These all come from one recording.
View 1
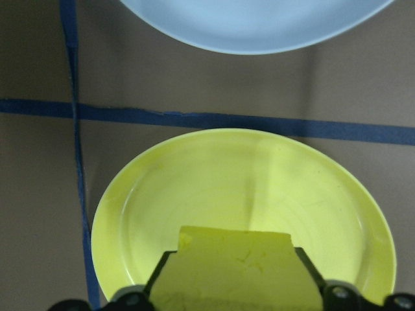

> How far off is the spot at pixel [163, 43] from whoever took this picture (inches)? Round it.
7in
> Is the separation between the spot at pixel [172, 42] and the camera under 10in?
yes
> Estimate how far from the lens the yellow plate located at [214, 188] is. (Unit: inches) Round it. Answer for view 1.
8in
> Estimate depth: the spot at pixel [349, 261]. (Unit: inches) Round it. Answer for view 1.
8in
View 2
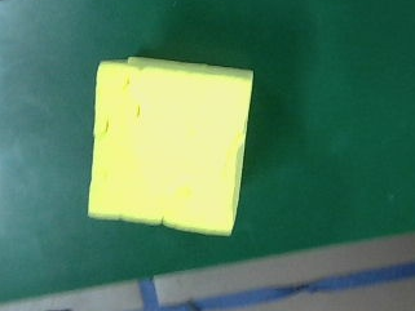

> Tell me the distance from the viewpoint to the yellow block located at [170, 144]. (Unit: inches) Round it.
10in
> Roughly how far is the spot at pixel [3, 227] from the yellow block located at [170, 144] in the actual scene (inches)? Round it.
4in
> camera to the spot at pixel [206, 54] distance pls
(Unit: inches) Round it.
11in
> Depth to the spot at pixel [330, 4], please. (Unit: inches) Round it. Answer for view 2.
11in
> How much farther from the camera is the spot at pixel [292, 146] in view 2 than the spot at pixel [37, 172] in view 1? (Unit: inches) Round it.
3in
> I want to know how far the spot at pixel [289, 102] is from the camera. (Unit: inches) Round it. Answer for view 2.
11in
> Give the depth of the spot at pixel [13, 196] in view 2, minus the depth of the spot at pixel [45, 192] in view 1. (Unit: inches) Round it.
3in
